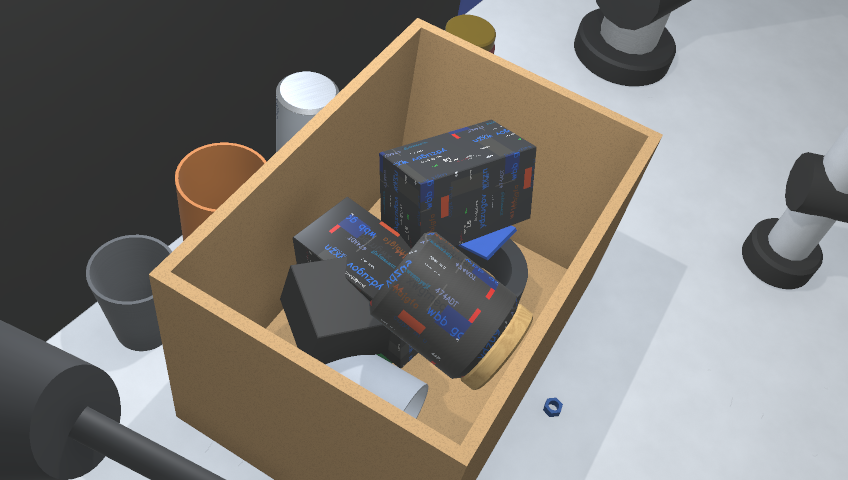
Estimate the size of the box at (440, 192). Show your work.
True size ≈ 13.9 cm
Edges: (381, 210), (534, 164)
Size in the image = √((534 − 381)² + (210 − 164)²) = 160 px
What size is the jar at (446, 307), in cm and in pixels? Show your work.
True size ≈ 10.5 cm
Edges: (396, 268), (509, 357)
Size in the image = √((509 − 396)² + (357 − 268)²) = 144 px
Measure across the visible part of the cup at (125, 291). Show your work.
True size ≈ 10.1 cm
Edges: (120, 341), (131, 235)
Size in the image = √((131 − 120)² + (341 − 235)²) = 107 px
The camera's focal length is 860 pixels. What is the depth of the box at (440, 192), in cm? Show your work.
Depth = focal length × true size / size in the image = 860 × 13.9 / 160 = 74.7 cm
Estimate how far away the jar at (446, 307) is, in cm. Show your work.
Depth = focal length × true size / size in the image = 860 × 10.5 / 144 = 62.7 cm
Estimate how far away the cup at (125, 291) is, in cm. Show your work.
Depth = focal length × true size / size in the image = 860 × 10.1 / 107 = 81.2 cm
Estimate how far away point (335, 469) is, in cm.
66.5
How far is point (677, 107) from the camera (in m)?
1.146
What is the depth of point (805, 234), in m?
0.920
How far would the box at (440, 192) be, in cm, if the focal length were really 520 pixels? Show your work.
Depth = focal length × true size / size in the image = 520 × 13.9 / 160 = 45.2 cm
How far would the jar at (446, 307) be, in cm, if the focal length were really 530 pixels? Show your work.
Depth = focal length × true size / size in the image = 530 × 10.5 / 144 = 38.6 cm
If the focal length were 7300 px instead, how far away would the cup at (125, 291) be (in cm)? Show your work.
Depth = focal length × true size / size in the image = 7300 × 10.1 / 107 = 689.1 cm
